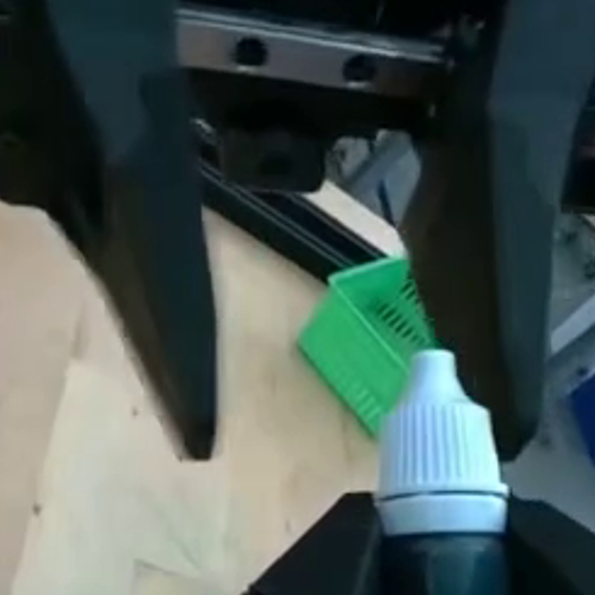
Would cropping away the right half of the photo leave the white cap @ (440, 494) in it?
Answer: no
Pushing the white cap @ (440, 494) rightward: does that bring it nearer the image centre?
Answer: no
